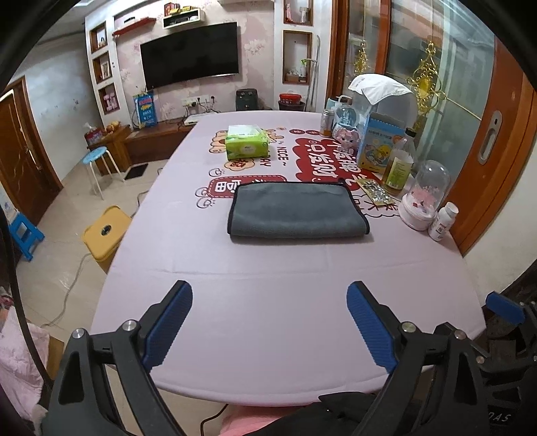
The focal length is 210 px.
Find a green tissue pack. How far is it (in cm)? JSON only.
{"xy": [247, 146], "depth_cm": 60.9}
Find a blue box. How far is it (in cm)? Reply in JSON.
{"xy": [379, 148], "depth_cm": 54.3}
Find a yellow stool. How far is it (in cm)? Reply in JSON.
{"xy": [106, 233], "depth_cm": 82.3}
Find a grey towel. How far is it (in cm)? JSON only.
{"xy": [297, 210], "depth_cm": 46.5}
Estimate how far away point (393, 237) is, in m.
0.427
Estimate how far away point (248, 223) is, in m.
0.414
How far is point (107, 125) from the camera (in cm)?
175.3
